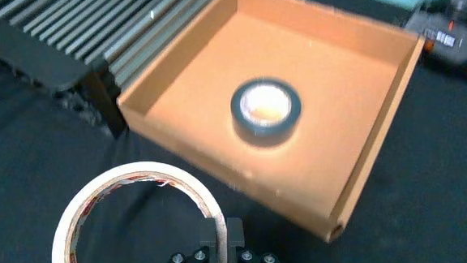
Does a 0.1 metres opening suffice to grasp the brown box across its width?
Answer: No
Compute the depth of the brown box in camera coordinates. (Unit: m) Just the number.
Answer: 0.324
